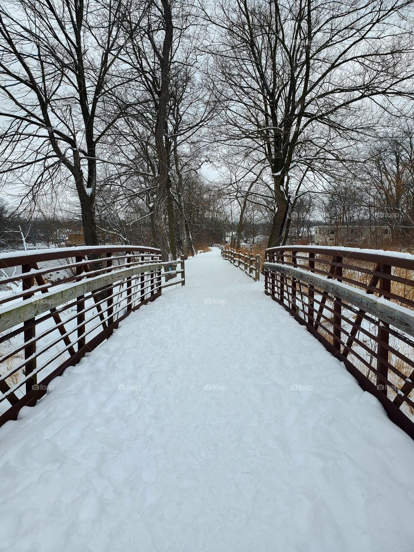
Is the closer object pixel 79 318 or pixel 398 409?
pixel 398 409

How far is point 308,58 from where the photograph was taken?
8.19 meters

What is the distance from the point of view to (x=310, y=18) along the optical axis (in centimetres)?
830

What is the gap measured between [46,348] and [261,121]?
10738mm

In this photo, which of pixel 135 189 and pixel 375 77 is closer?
pixel 375 77

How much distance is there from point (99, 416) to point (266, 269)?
6047mm

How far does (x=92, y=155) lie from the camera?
8.80 metres

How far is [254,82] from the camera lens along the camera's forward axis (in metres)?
9.71

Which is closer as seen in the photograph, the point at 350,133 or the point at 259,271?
the point at 350,133

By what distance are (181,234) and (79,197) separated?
1896 cm

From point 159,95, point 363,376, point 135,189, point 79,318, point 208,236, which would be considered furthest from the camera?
point 208,236

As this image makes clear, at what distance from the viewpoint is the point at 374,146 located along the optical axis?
988 centimetres

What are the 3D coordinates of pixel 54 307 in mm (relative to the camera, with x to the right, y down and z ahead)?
(-1706, 349, 2906)

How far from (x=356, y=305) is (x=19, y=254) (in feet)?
11.6

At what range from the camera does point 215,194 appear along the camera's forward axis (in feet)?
42.4

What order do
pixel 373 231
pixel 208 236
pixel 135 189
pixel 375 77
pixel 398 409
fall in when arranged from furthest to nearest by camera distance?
pixel 208 236
pixel 373 231
pixel 135 189
pixel 375 77
pixel 398 409

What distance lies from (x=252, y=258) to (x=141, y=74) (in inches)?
335

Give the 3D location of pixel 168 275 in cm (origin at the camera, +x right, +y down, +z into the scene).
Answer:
(-162, -1, 1096)

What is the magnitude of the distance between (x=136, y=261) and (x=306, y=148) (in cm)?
728

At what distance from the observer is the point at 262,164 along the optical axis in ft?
40.3

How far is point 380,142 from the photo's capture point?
9297 mm

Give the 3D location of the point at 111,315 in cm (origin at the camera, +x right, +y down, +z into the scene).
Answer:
(-171, 71, 464)

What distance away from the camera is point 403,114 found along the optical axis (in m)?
8.17
